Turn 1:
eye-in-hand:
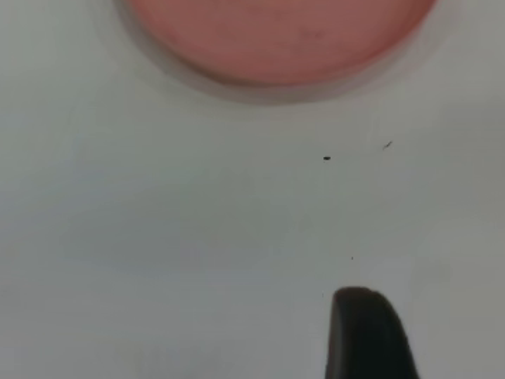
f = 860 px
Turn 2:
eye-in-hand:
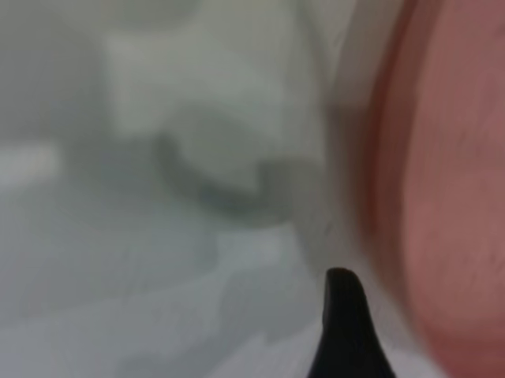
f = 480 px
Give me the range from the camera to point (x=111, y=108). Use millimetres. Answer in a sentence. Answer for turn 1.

In camera coordinates, point (x=111, y=108) has a depth of 475 millimeters.

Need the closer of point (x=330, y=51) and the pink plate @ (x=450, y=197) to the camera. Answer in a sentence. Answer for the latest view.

Between point (x=330, y=51) and the pink plate @ (x=450, y=197), the one closer to the camera is point (x=330, y=51).

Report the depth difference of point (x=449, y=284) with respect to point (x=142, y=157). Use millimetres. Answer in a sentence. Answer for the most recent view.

The difference in camera distance, point (x=449, y=284) minus point (x=142, y=157), is 61 millimeters.

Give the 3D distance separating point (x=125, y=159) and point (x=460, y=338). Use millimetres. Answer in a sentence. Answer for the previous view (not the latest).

The vector from point (x=125, y=159) to point (x=460, y=338) has a length of 193 millimeters.

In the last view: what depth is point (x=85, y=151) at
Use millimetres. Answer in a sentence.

The z-distance from the camera to point (x=85, y=151) is 113 millimeters.

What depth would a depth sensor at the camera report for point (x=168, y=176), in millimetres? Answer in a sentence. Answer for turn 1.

The distance between the lens and point (x=168, y=176) is 460 millimeters.

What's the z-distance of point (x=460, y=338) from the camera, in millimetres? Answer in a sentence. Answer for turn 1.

Seen from the camera, point (x=460, y=338) lies at a depth of 433 millimeters.

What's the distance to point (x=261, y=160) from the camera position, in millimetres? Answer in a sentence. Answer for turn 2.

Along the camera's viewing axis, point (x=261, y=160) is 136 millimeters out.

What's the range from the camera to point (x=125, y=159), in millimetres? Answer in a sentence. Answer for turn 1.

Seen from the camera, point (x=125, y=159) lies at a depth of 463 millimeters.

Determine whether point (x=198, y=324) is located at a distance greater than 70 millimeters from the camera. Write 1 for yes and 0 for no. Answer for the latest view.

1

